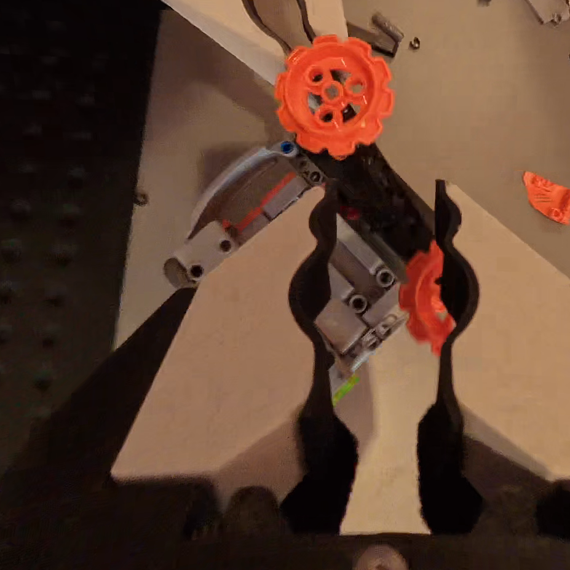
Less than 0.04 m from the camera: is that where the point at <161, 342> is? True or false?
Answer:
false
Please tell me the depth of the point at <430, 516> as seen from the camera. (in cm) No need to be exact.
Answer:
30 cm
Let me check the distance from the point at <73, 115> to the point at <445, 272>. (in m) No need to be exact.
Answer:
0.26 m
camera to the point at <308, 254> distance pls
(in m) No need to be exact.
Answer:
0.10 m
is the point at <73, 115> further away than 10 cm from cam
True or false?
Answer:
true
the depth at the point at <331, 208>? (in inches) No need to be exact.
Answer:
5 in
